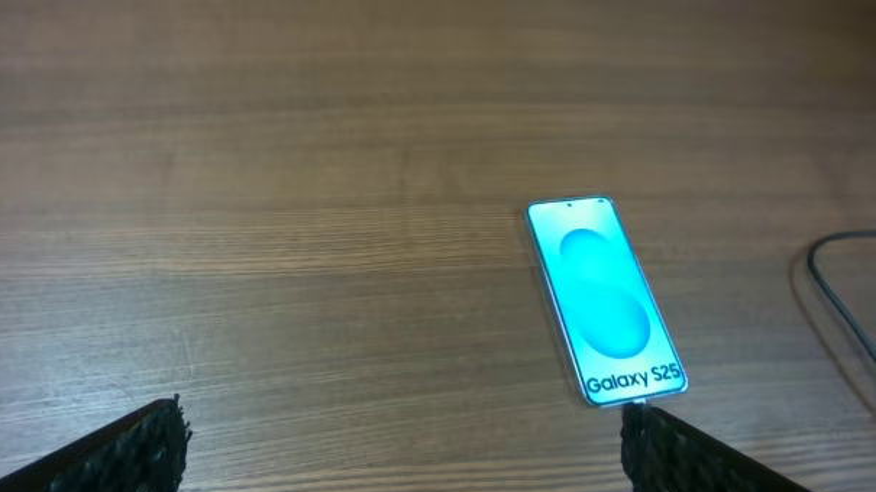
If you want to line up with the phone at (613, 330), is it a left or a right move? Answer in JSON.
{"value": "right"}

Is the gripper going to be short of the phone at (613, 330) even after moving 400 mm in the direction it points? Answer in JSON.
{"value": false}

